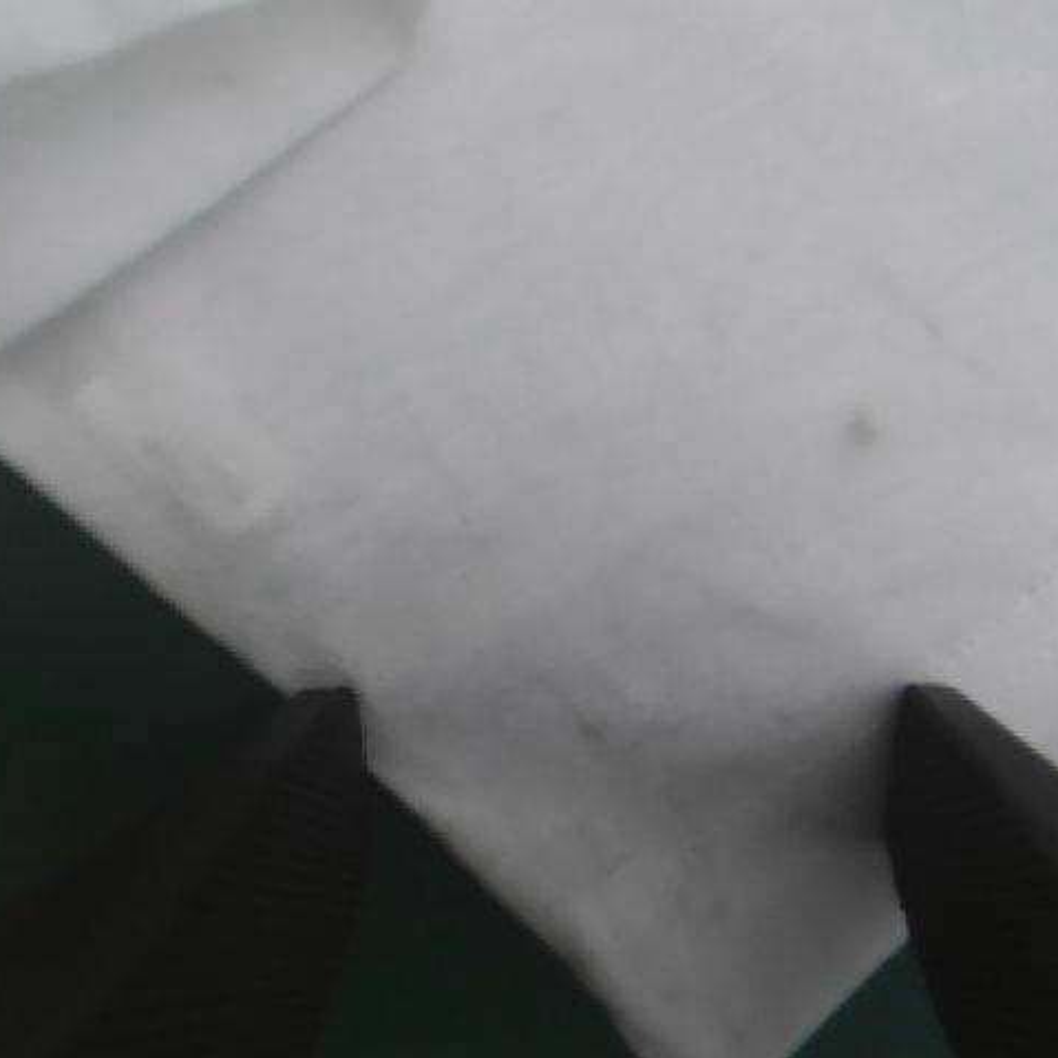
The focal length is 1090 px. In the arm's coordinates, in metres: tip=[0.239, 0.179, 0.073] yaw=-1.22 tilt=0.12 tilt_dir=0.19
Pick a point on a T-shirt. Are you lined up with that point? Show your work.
T-shirt: at (672, 551)
Spot straight below the gripper: (617, 765)
Error right in the picture ≈ 0.005 m
Error up in the picture ≈ 0.026 m
Picture right, in the arm's axes = (cos(yaw), sin(yaw)) = (cos(-1.22), sin(-1.22)) = (0.344, -0.939)
Picture up, in the arm's axes = (-sin(yaw), cos(yaw)) = (0.939, 0.344)
Move = error right × picture right + error up × picture up = 0.005 × (0.344, -0.939) + 0.026 × (0.939, 0.344) = (0.026, 0.004) m
New position = tip + move = (0.239, 0.179) + (0.026, 0.004) = (0.265, 0.183) m
Length of the move = √(0.026² + 0.004²) = 0.026 m
Lined up (within 0.02 m)? 0.026 ≥ 0.02, so no
